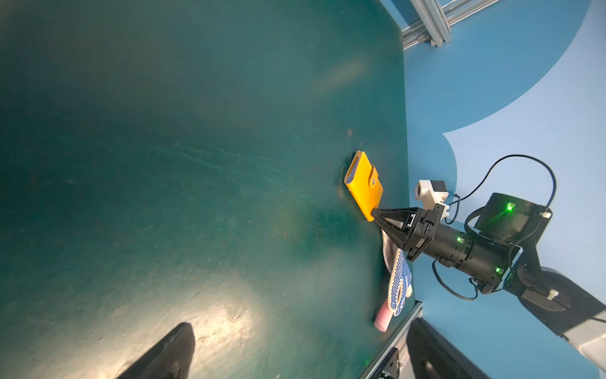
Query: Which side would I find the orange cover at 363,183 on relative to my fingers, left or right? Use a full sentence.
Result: The orange cover at 363,183 lies to the gripper's right.
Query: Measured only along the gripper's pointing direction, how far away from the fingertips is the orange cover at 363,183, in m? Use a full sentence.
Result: The remaining forward travel before the fingers are even with the orange cover at 363,183 is 0.30 m.
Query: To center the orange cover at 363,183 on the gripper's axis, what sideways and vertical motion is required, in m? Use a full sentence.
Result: The alignment correction needed for the orange cover at 363,183 in the tool frame is 0.12 m right and 0.04 m down.
